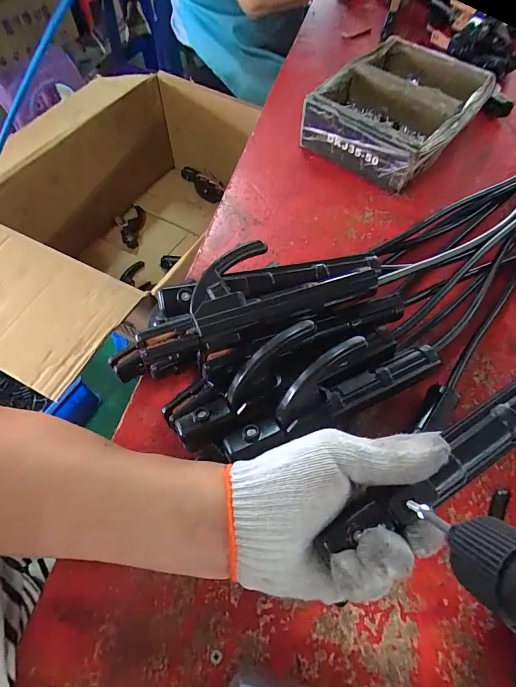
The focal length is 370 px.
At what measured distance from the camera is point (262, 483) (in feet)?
0.71

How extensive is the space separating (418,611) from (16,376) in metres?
0.48

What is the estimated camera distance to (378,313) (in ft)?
1.12

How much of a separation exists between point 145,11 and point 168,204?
1007mm

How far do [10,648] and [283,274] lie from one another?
0.34m

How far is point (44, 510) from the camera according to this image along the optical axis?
0.23m

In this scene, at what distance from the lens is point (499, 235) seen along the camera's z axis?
404 millimetres

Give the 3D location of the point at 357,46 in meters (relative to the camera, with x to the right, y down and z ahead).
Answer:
(0.194, -0.578, 0.713)

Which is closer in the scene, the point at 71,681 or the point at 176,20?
the point at 71,681

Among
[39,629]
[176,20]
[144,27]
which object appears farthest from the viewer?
[144,27]

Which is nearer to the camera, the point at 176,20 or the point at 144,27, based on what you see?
the point at 176,20

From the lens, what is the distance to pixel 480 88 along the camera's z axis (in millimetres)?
516

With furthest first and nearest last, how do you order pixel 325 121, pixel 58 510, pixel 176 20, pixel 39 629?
pixel 176 20, pixel 325 121, pixel 39 629, pixel 58 510

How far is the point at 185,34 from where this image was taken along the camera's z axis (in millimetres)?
780

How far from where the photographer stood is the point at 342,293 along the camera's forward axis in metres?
0.30

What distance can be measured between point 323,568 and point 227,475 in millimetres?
78

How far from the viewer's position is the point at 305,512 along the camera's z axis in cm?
20.5

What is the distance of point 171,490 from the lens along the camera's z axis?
0.761 ft

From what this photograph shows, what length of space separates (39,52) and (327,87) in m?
1.16

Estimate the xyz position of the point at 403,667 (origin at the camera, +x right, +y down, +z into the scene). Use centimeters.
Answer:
(10.2, 22.8, 25.8)

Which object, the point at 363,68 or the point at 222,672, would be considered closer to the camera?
the point at 222,672

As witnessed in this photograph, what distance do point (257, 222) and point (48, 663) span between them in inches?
18.09

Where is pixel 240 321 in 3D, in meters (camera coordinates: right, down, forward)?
(-0.013, -0.017, 0.279)
